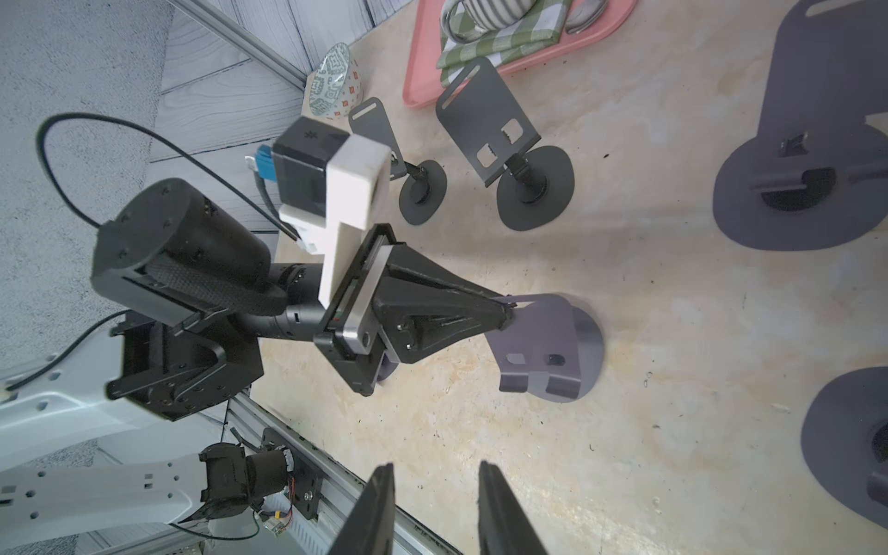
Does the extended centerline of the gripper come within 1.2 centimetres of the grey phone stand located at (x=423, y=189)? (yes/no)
no
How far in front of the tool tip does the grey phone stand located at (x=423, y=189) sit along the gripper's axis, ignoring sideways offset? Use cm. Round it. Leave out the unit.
37
